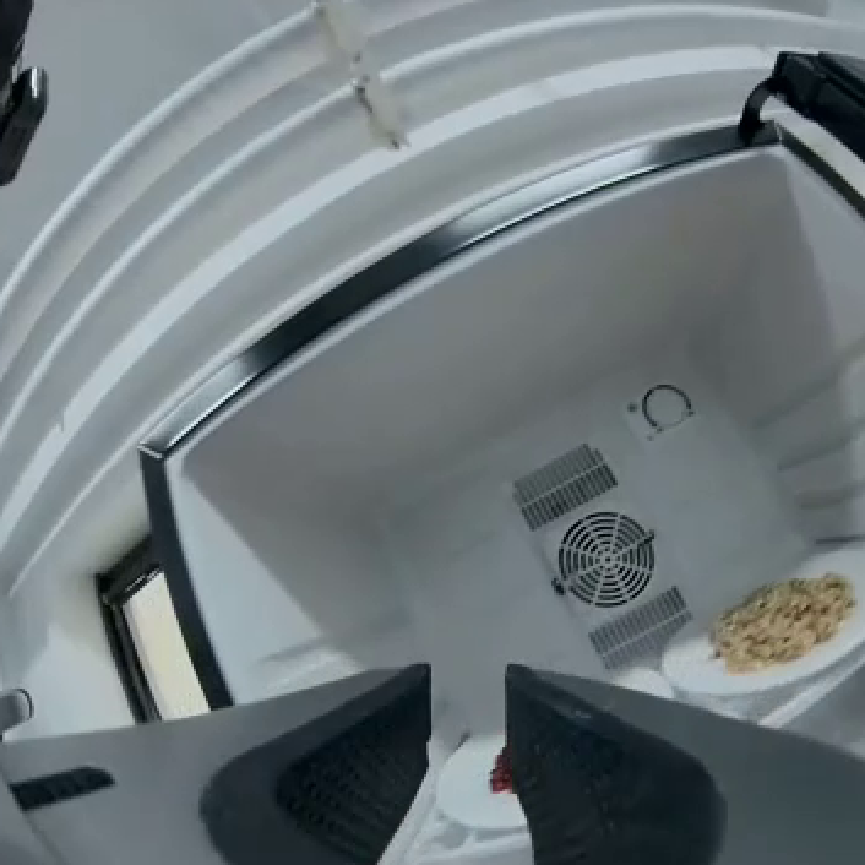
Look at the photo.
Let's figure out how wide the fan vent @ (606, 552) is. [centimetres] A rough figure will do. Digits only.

8

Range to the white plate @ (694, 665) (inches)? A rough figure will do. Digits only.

8

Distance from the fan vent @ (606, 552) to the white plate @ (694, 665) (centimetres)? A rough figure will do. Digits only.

12

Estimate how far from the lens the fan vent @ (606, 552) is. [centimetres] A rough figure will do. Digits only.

30

